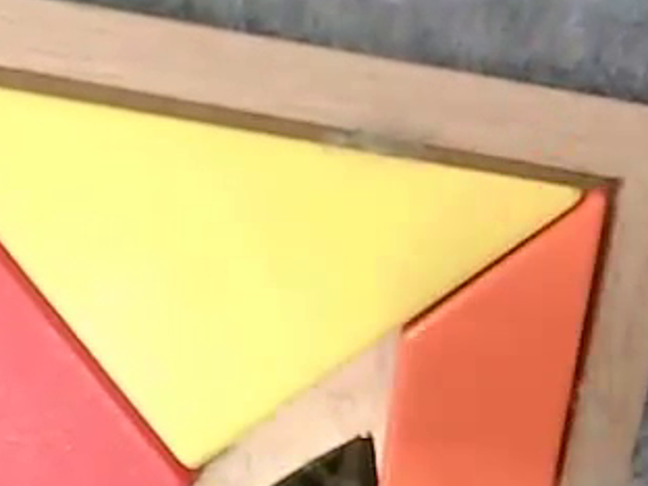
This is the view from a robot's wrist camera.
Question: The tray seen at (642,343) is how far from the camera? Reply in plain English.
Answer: Estimated at 13.1 centimeters.

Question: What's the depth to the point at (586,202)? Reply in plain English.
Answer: Close to 12.8 centimeters.

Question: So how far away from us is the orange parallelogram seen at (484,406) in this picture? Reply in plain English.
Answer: I'd say 13.4 centimeters.

